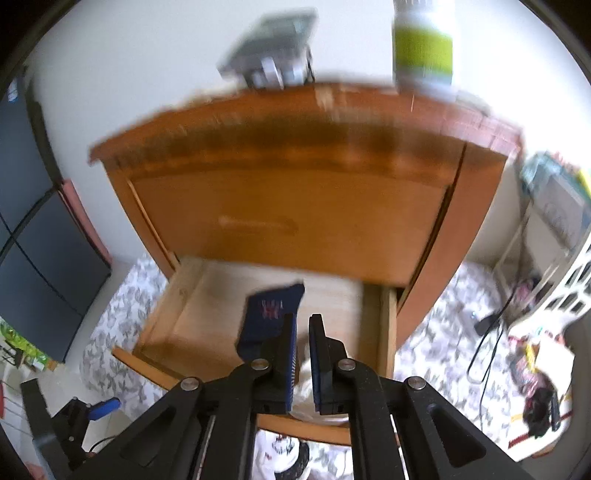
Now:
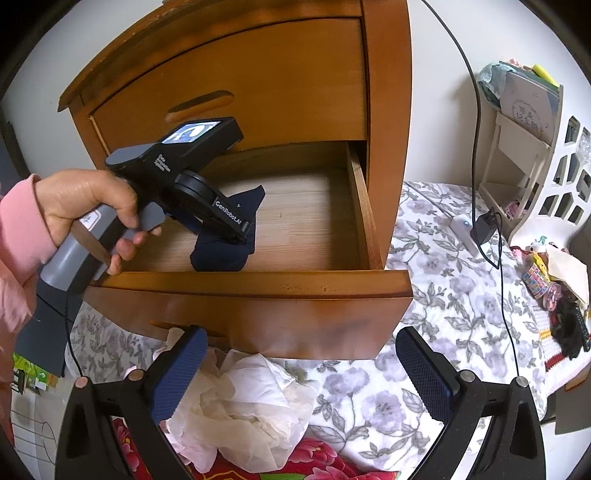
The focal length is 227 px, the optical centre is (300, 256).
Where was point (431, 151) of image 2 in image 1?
hidden
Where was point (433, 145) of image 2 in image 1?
hidden
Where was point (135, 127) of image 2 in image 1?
[183, 214]
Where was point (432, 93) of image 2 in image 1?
hidden
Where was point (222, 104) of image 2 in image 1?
[285, 231]
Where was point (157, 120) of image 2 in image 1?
[209, 219]
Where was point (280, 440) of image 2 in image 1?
out of view
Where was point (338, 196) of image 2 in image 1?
[369, 307]
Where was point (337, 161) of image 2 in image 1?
hidden
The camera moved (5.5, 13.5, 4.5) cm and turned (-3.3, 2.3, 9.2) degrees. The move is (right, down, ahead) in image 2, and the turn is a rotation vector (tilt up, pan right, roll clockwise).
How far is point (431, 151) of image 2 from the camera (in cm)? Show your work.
Match in image 1: hidden, so can't triangulate
Depth by eye ≈ 54.3 cm
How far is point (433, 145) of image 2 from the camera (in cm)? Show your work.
Match in image 1: hidden, so can't triangulate
Depth by eye ≈ 52.7 cm
